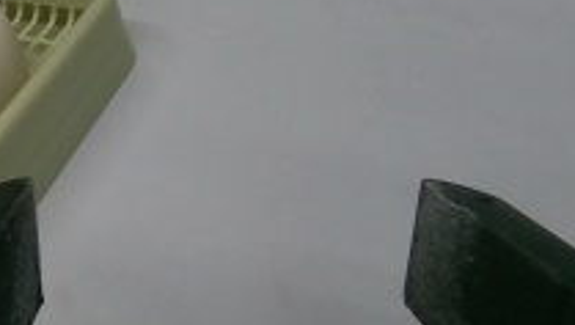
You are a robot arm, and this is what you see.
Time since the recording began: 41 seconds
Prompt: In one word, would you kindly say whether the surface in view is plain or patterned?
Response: Plain

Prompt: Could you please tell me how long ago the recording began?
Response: The recording began 41 seconds ago.

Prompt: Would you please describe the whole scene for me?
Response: Two dark gripper fingers reach in from the bottom corners over a plain, pale grey surface. At the upper left is part of a pale green, slotted plastic container with a whitish item partly visible inside it. The rest of the surface is empty.

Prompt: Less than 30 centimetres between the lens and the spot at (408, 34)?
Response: Yes.

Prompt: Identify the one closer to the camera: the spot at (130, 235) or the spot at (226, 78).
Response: The spot at (130, 235).

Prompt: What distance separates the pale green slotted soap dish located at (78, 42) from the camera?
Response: 20.1 centimetres.

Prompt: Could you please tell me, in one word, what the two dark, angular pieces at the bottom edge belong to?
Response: Gripper

